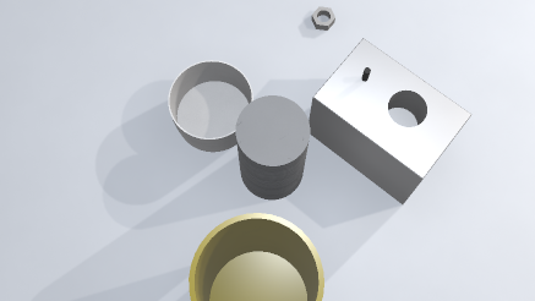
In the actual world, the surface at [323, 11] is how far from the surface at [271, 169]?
Around 172 mm
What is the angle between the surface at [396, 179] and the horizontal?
Around 90 deg
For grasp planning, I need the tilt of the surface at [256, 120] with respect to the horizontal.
Around 0 deg
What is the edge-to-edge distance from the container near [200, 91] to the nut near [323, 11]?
Around 78 mm
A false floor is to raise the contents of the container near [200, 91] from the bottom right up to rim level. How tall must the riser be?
Around 33 mm
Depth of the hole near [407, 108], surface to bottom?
Around 32 mm
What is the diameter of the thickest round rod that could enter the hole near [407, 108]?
Around 25 mm
